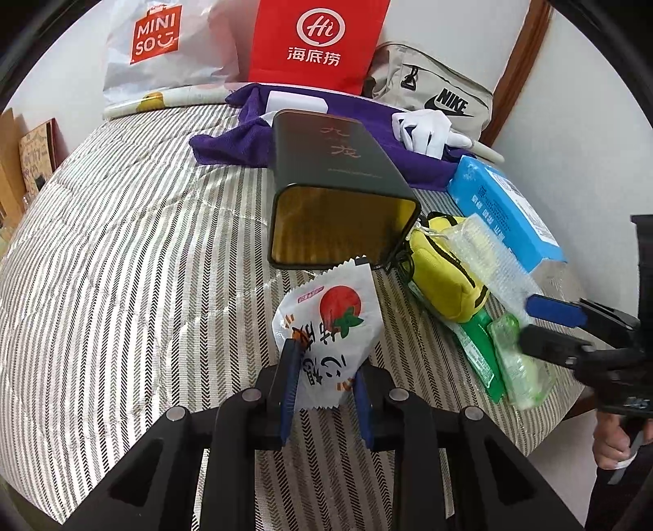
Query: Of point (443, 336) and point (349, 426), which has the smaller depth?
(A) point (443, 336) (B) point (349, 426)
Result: B
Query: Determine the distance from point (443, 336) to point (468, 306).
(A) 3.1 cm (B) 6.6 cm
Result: A
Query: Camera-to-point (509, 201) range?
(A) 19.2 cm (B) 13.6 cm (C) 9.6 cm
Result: A
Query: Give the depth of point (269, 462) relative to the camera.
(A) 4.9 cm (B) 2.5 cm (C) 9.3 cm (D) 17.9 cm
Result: C
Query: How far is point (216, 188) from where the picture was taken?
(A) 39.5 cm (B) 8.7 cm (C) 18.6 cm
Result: C
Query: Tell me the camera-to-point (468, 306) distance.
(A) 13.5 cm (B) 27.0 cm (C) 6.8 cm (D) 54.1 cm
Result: A
